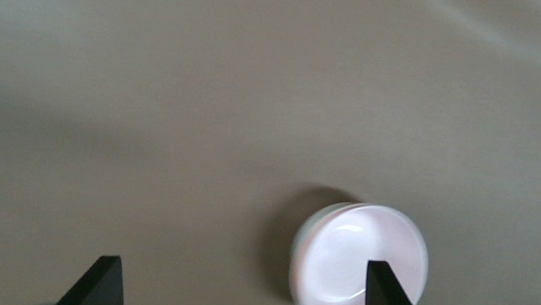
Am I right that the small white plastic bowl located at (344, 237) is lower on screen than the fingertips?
no
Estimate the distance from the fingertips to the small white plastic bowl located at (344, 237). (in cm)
~20.9 centimeters
